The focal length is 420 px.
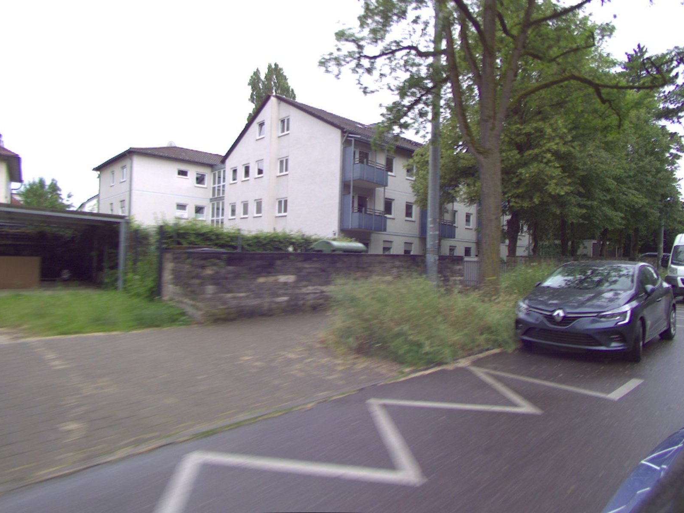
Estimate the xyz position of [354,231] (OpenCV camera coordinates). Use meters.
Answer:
(0.74, -1.48, 26.34)

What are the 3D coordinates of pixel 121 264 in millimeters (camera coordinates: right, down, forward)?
(-6796, 247, 12667)

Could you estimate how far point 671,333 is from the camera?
8435mm

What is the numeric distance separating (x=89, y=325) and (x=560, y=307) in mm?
7729

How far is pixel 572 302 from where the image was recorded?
6.69 m

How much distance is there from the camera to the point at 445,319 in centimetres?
734

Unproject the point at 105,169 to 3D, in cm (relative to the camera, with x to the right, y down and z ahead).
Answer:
(-2171, -768, 3757)

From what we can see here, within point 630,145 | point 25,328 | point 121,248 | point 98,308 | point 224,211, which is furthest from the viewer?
point 224,211

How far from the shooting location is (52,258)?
657 inches

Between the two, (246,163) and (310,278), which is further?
(246,163)

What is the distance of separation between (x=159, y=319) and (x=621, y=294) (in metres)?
7.69

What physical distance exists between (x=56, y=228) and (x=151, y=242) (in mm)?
11958

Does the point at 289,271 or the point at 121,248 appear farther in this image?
the point at 121,248

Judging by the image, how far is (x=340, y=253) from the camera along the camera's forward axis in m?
10.6

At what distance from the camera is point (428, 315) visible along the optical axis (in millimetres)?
6916

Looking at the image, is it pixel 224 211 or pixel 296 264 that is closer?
pixel 296 264

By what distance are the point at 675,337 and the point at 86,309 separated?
1143cm

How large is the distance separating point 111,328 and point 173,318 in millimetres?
1120

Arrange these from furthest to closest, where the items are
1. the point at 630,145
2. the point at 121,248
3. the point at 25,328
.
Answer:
the point at 630,145 → the point at 121,248 → the point at 25,328

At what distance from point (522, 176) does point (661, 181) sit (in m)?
16.2

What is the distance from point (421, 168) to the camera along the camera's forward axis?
19449mm

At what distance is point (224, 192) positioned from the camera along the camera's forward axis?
34.2m

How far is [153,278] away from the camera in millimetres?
10244
